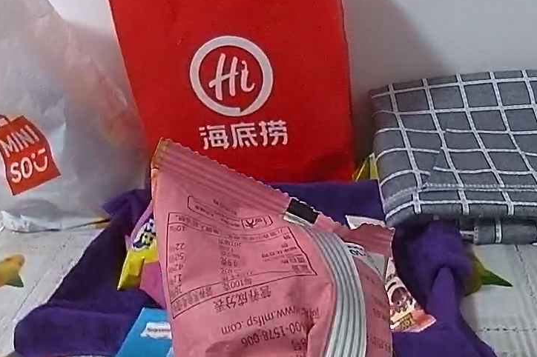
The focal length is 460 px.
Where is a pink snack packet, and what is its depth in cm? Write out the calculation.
Position in the image: (262, 315)
Opposite edges: (172, 343), (391, 340)
Size in pixels = sqrt((391 - 172)^2 + (343 - 340)^2) = 219 px
Real size ≈ 4.5 cm
Distance from the camera = focal length * real size / size in pixels = 460 * 4.5 / 219 = 9.5 cm
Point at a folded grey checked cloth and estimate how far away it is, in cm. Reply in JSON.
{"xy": [521, 152], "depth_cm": 43.1}
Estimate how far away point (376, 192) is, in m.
0.449
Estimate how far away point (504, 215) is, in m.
0.374
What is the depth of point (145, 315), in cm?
30.3
